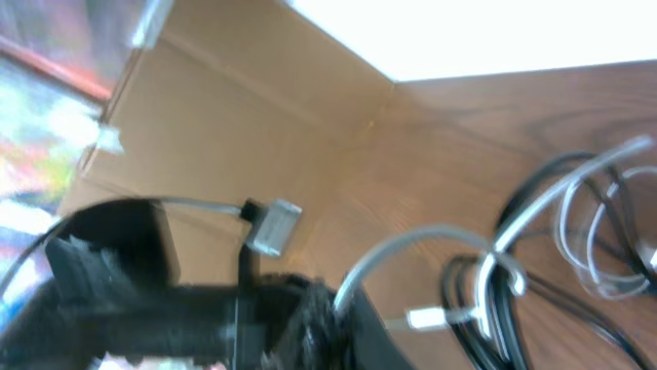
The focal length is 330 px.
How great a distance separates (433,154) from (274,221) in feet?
1.55

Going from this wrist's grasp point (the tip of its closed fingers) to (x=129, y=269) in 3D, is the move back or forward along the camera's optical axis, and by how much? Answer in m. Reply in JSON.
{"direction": "forward", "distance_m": 0.120}

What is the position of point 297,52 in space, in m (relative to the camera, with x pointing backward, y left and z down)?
(-0.846, 0.071, -0.332)

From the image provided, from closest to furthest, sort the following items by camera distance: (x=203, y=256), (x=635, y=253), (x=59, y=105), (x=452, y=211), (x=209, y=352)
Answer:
(x=209, y=352)
(x=635, y=253)
(x=452, y=211)
(x=59, y=105)
(x=203, y=256)

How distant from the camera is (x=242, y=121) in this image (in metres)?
0.85

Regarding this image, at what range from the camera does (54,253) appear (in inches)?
8.19

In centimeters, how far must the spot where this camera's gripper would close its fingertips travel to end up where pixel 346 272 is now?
64.7

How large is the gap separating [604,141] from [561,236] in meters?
0.12

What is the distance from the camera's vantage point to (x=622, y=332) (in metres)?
0.30

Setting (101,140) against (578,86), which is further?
(101,140)

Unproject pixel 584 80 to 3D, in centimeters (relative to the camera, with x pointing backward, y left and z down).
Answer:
(-44.1, -34.7, -13.7)

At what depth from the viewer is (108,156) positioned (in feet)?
2.59

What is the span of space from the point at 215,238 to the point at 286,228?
0.73 metres

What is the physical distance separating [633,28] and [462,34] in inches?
9.26

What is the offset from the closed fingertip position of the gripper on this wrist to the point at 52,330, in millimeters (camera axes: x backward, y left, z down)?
(-131, 186, 65)

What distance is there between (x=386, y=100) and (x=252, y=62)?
1.240 ft

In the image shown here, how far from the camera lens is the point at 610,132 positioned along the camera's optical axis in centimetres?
38.4

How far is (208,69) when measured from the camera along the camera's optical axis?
800mm

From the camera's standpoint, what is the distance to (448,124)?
65.0 centimetres

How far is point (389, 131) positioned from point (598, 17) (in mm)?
498

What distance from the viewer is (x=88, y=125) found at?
784 millimetres

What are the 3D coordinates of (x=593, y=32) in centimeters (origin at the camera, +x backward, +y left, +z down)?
(-39.3, -32.0, -18.0)

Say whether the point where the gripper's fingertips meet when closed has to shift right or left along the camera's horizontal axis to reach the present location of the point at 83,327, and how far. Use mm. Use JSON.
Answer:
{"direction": "left", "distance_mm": 168}

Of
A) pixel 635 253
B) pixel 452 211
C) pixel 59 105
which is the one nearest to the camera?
pixel 635 253

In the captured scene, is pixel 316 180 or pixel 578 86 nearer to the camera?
pixel 578 86

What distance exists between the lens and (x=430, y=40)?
634 mm
